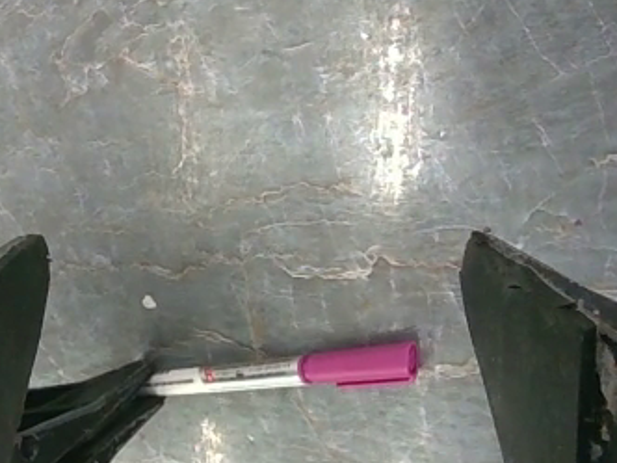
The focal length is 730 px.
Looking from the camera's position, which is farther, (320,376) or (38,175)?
(38,175)

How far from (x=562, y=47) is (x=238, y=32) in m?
0.11

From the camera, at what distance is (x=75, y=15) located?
28.5 cm

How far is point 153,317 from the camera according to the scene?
31.4 cm

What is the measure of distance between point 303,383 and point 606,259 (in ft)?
0.39

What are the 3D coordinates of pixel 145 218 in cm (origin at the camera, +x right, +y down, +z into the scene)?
(-6.8, -0.6, 29.9)

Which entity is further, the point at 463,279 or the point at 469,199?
the point at 469,199

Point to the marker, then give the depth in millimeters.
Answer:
(287, 367), 280 millimeters

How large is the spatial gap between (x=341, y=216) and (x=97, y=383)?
13.1 centimetres

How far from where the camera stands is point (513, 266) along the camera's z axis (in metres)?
0.12

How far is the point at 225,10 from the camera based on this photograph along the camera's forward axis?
25.1 cm

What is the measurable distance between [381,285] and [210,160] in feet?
0.26

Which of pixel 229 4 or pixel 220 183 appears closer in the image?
pixel 229 4

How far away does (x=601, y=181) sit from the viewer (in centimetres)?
21.0

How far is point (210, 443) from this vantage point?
0.32m

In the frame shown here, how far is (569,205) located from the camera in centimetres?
21.6

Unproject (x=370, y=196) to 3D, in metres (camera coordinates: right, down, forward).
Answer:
(0.021, -0.012, 0.246)

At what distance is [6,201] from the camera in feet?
1.11
